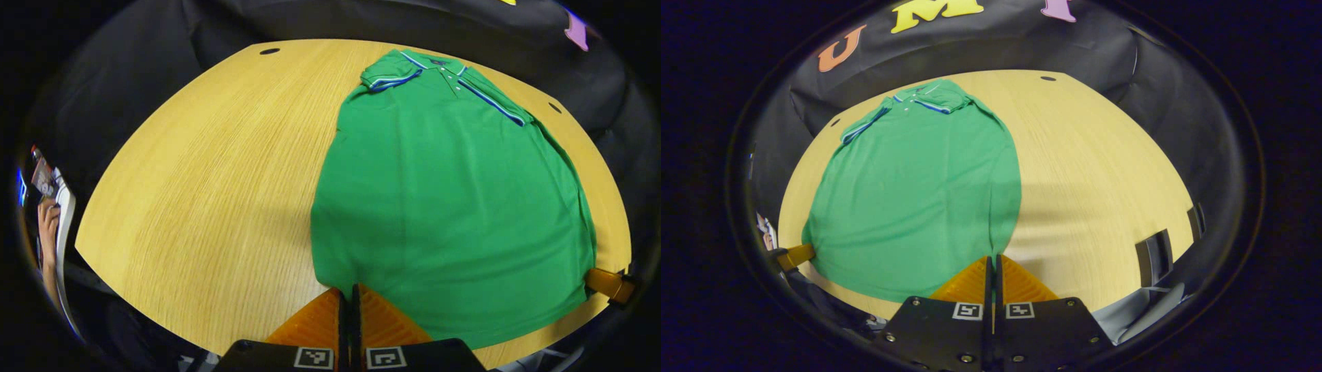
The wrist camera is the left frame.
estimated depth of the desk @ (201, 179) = 20 cm.
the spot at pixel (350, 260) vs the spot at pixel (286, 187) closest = The spot at pixel (350, 260).
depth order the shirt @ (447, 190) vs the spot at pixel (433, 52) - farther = The spot at pixel (433, 52).
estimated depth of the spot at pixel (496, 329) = 9 cm.
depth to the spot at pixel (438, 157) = 19 cm.
